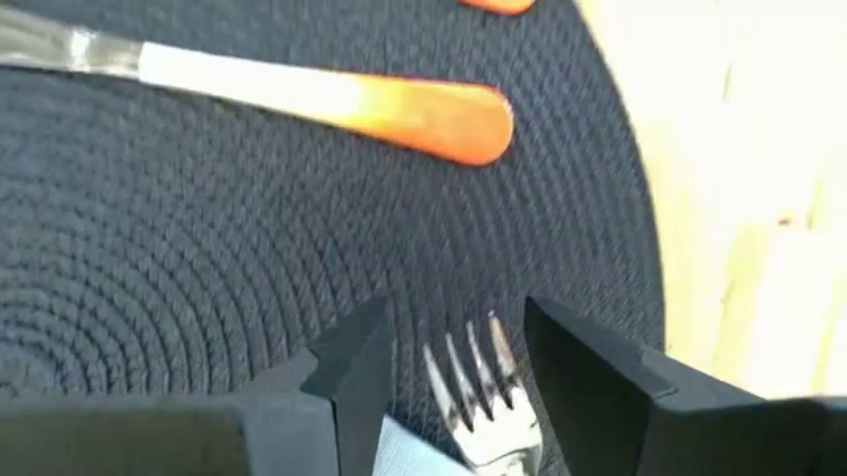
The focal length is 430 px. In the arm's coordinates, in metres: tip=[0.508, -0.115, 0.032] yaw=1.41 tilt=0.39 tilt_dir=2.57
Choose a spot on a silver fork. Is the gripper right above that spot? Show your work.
Silver fork: pixel (500, 442)
Spot straight below the gripper: (445, 303)
Offset right in the picture ~ 0.017 m
Offset up in the picture ~ -0.045 m
Picture right, in the arm's axes = (cos(yaw), sin(yaw)) = (cos(1.41), sin(1.41)) = (0.160, 0.987)
Picture up, in the arm's axes = (-sin(yaw), cos(yaw)) = (-0.987, 0.160)
Move = offset right * picture right + offset up * picture up = 0.017 * (0.160, 0.987) + (-0.045) * (-0.987, 0.160) = (0.047, 0.010) m
Target = tip + move = (0.508, -0.115) + (0.047, 0.010) = (0.555, -0.105) m
Distance to move = sqrt(0.047**2 + 0.010**2) = 0.048 m
Lined up (within 0.02 m)? 0.048 >= 0.02, so no
